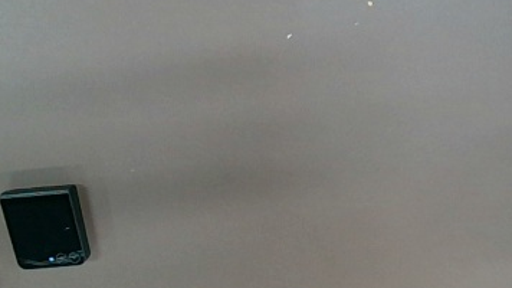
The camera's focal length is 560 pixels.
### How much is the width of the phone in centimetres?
7.7 cm

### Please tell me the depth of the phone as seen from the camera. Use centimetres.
54.8 cm

